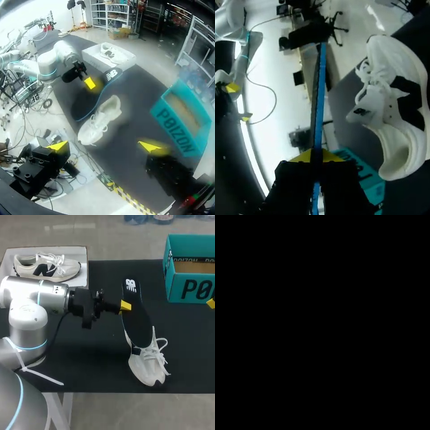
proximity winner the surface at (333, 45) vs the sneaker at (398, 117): sneaker at (398, 117)
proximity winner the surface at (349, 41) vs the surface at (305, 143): surface at (349, 41)
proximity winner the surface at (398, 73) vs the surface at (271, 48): surface at (398, 73)
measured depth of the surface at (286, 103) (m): 3.1
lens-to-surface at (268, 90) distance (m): 3.0
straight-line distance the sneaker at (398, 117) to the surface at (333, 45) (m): 2.6
